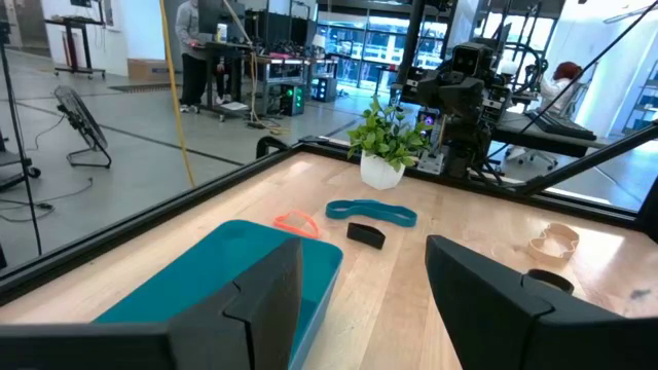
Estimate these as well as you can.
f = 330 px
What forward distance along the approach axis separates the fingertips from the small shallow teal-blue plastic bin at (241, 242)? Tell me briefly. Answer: Looks like 0.204 metres.
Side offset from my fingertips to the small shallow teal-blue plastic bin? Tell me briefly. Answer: Should be 0.104 metres left.
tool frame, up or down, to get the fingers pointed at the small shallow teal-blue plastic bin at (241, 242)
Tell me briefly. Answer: Go down.
